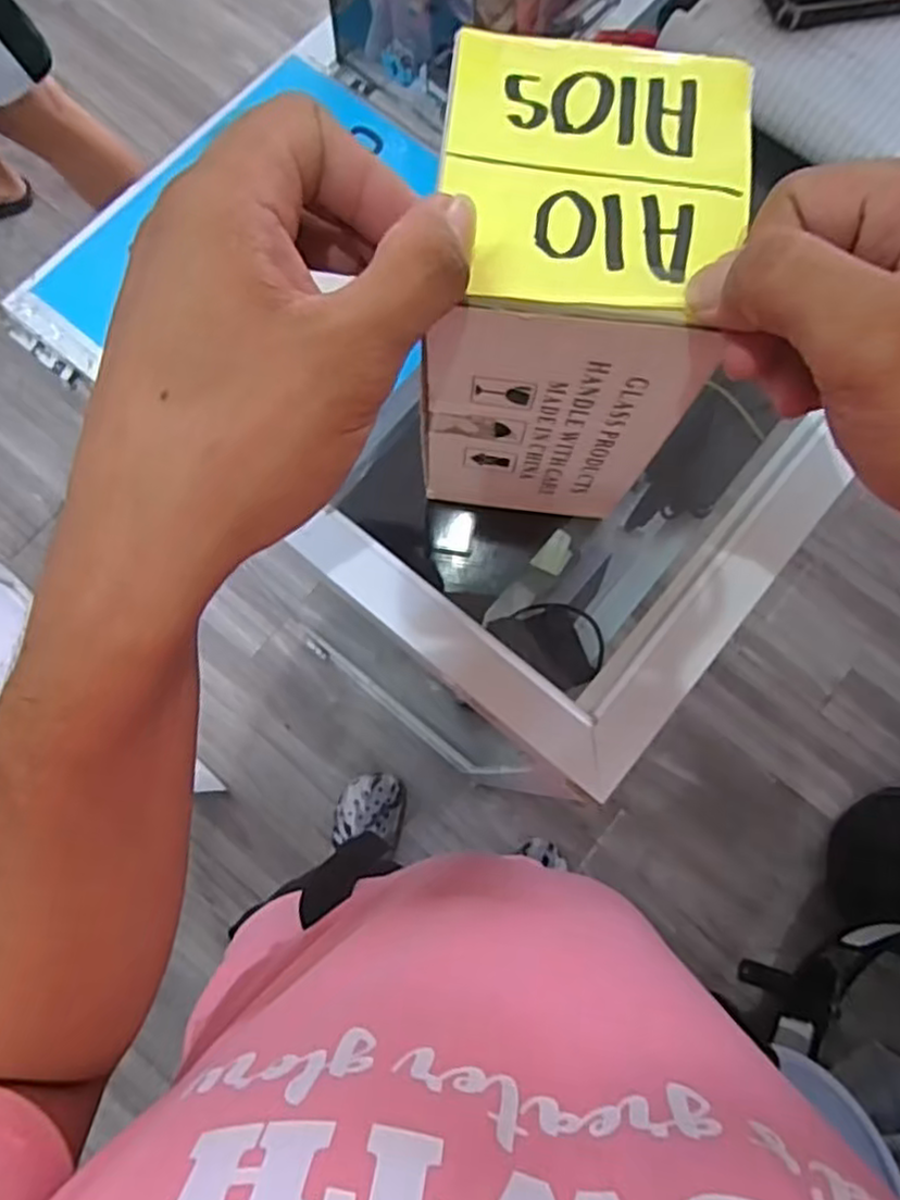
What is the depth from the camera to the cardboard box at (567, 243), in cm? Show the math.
Edge pixels: (616, 45), (564, 517)
Real size across the view: about 18.9 cm
Apparent size = sqrt((616 - 564)^2 + (517 - 45)^2) = 475 px
Focal length: about 750 px
Depth = focal length * real size / apparent size = 750 * 18.9 / 475 = 29.8 cm
